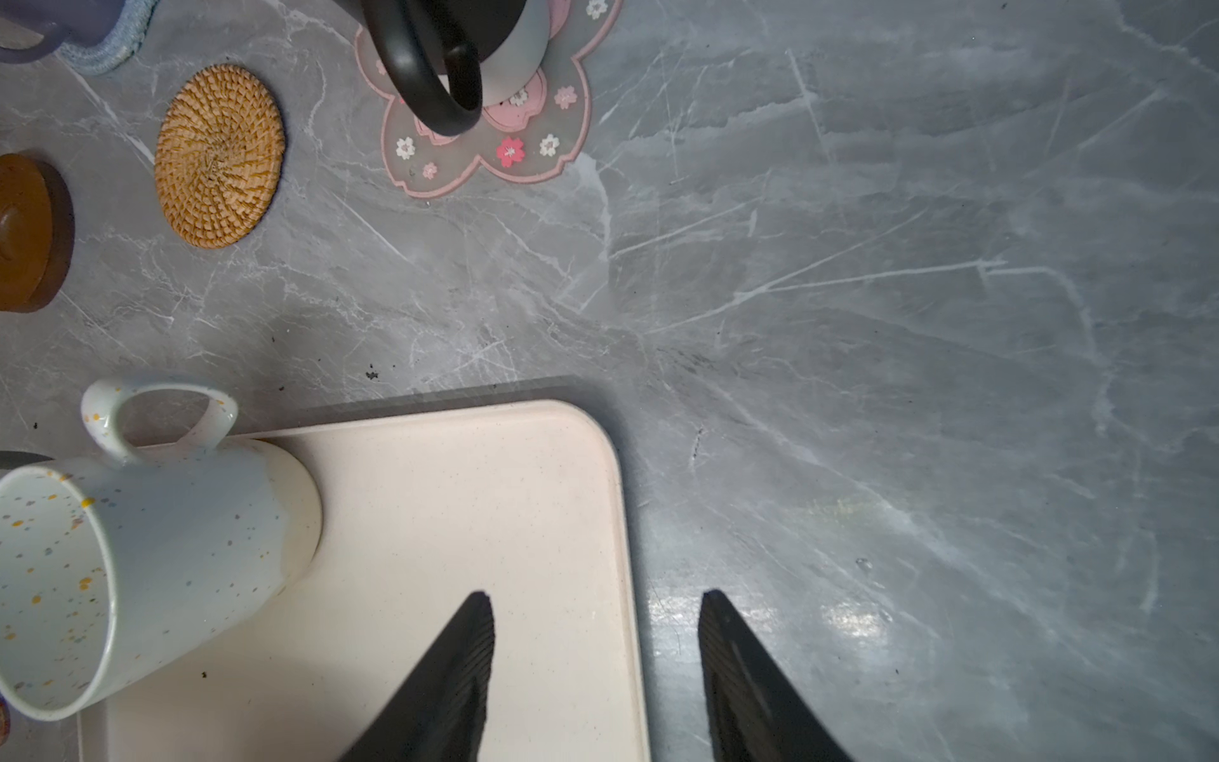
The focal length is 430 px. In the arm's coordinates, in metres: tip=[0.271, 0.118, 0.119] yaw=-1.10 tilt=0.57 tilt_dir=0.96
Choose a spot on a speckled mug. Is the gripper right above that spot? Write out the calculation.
Speckled mug: at (150, 543)
Going straight down, the gripper lands at: (657, 492)
Gap right in the picture ≈ -0.180 m
Gap up in the picture ≈ -0.009 m
Picture right, in the arm's axes = (cos(yaw), sin(yaw)) = (cos(-1.10), sin(-1.10)) = (0.454, -0.891)
Picture up, in the arm's axes = (-sin(yaw), cos(yaw)) = (0.891, 0.454)
Move = gap right × picture right + gap up × picture up = -0.180 × (0.454, -0.891) + (-0.009) × (0.891, 0.454) = (-0.090, 0.156) m
Target = tip + move = (0.271, 0.118) + (-0.090, 0.156) = (0.181, 0.274) m
Distance to move = √((-0.090)² + 0.156²) = 0.180 m
Lined up (within 0.02 m)? 0.180 ≥ 0.02, so no
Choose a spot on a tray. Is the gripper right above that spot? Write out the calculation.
Tray: at (476, 498)
Going straight down, the gripper lands at: (657, 492)
Gap right in the picture ≈ -0.092 m
Gap up in the picture ≈ -0.008 m
Picture right, in the arm's axes = (cos(yaw), sin(yaw)) = (cos(-1.10), sin(-1.10)) = (0.454, -0.891)
Picture up, in the arm's axes = (-sin(yaw), cos(yaw)) = (0.891, 0.454)
Move = gap right × picture right + gap up × picture up = -0.092 × (0.454, -0.891) + (-0.008) × (0.891, 0.454) = (-0.049, 0.078) m
Target = tip + move = (0.271, 0.118) + (-0.049, 0.078) = (0.222, 0.196) m
Distance to move = √((-0.049)² + 0.078²) = 0.092 m
Lined up (within 0.02 m)? 0.092 ≥ 0.02, so no
